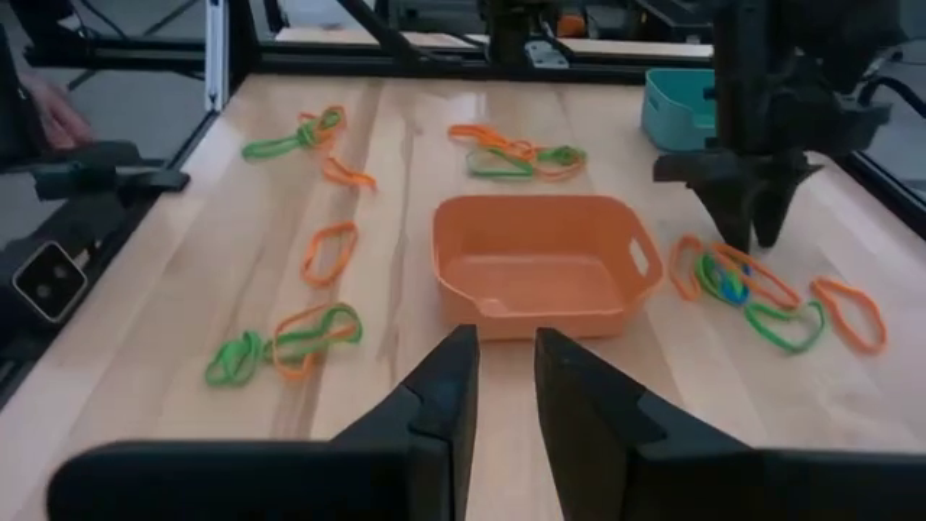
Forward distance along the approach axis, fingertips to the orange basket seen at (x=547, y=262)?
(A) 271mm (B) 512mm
A
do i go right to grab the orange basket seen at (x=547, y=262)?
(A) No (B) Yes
B
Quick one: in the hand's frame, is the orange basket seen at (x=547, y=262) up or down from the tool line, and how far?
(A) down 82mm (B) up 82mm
A
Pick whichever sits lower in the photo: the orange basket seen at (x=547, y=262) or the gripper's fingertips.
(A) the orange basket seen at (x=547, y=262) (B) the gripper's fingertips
B
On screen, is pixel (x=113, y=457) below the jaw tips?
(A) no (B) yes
B
